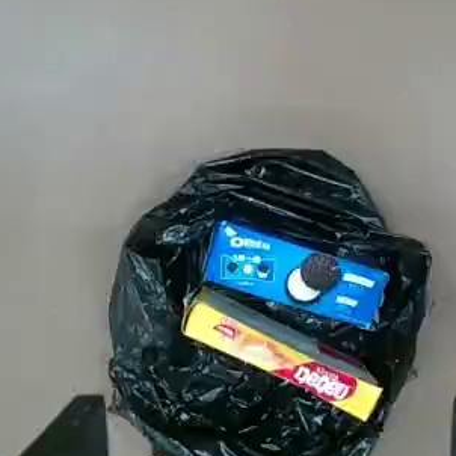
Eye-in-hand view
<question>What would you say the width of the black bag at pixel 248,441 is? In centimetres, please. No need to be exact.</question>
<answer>roughly 33 cm</answer>
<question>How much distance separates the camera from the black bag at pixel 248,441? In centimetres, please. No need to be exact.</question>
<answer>roughly 63 cm</answer>
